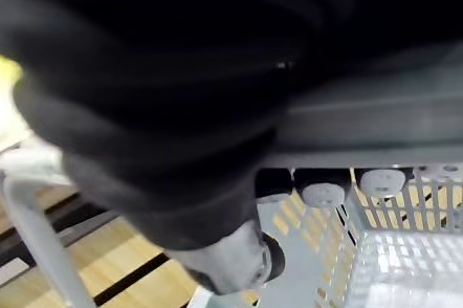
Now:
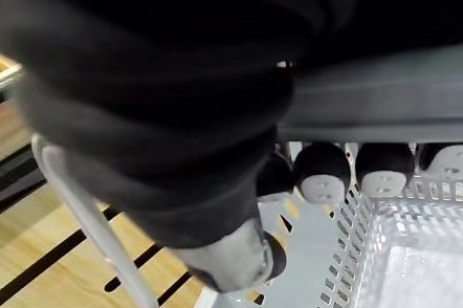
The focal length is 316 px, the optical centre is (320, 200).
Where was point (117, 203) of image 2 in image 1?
on the gripper
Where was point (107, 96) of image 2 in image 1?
on the gripper
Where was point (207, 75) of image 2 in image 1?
on the gripper
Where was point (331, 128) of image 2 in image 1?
on the gripper
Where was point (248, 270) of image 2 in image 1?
on the gripper
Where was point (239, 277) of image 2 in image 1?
on the gripper
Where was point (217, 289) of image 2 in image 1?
on the gripper
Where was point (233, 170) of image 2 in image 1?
on the gripper
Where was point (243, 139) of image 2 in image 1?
on the gripper
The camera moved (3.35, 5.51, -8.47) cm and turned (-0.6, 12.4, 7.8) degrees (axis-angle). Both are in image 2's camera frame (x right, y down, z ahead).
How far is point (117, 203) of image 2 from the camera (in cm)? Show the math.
In image 1: it moves with the camera, so can't triangulate
Estimated depth ≈ 6.0 cm
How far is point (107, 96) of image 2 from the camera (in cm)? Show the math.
In image 1: it moves with the camera, so can't triangulate
Estimated depth ≈ 4.6 cm
